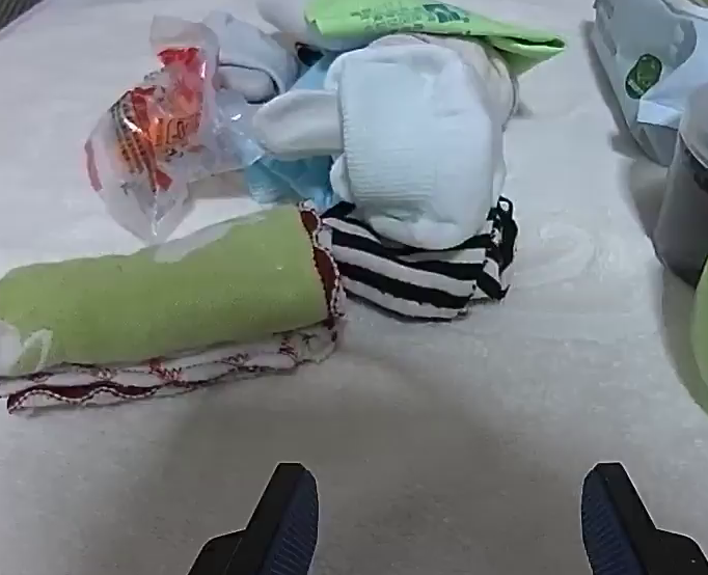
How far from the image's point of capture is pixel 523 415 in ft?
0.575

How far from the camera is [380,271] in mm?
194

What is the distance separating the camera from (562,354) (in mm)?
190

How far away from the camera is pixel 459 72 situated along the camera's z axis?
0.185 metres

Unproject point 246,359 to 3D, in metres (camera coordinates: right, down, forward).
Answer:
(-0.031, 0.020, 0.178)

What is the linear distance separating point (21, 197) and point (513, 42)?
0.732 ft

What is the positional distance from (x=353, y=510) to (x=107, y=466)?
2.84 inches

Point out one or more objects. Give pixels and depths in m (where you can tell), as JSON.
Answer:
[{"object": "green printed cloth", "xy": [417, 16], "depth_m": 0.226}, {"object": "folded green towel", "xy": [158, 297], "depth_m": 0.168}, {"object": "black-and-white striped sock", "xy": [436, 272], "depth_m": 0.192}, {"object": "white-covered table", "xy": [425, 395], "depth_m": 0.183}, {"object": "crinkled clear wrapper", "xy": [158, 126]}]

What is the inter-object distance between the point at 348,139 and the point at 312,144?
0.047ft

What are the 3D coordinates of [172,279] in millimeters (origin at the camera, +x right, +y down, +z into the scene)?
(-50, -2, 171)

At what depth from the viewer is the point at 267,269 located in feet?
0.567

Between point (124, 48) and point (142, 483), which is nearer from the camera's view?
point (142, 483)

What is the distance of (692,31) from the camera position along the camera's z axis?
226 mm

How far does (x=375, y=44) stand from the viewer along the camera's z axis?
226mm

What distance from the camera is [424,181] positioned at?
182 millimetres

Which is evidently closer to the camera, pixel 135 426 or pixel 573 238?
pixel 135 426

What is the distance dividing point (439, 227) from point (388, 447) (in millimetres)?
64

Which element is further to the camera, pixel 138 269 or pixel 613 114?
pixel 613 114
